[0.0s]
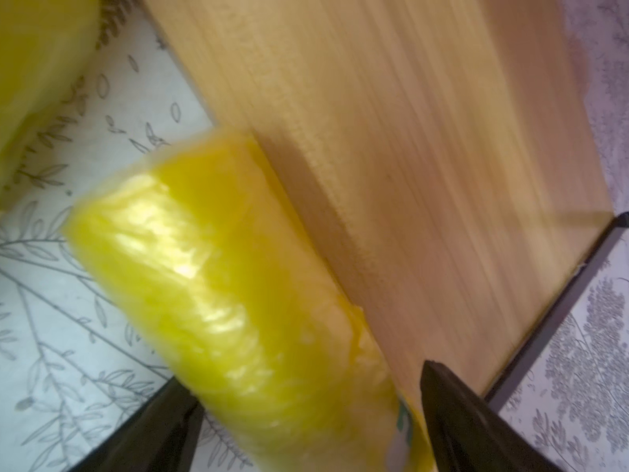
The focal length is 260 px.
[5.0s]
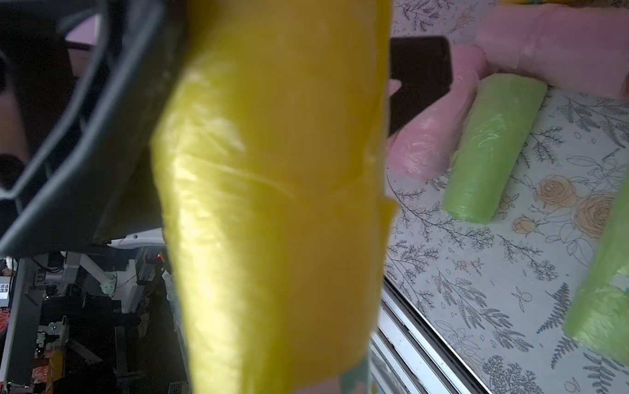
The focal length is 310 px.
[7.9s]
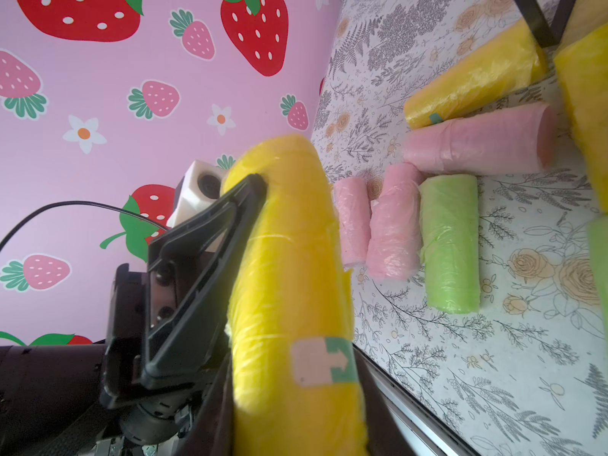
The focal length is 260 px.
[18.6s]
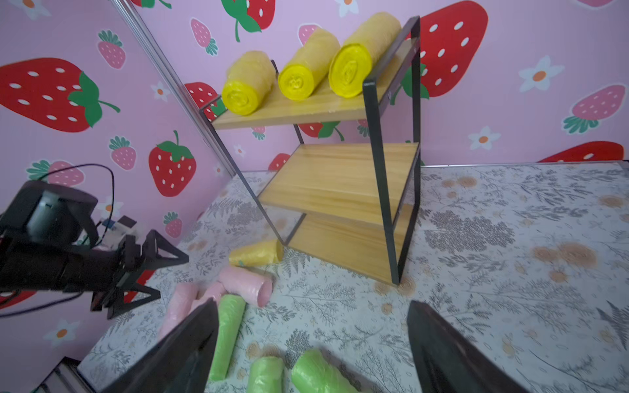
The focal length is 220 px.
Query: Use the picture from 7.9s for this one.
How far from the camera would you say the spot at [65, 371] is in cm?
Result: It's roughly 13.7 centimeters from the lens.
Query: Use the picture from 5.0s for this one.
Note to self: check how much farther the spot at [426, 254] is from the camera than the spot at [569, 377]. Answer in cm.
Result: Something like 11.1 centimeters.
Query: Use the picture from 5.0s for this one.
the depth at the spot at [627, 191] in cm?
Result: Depth: 26.3 centimeters.
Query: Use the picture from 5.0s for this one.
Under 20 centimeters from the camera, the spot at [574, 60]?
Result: no
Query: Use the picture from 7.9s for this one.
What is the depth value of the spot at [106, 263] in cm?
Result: 50.6 centimeters or so.
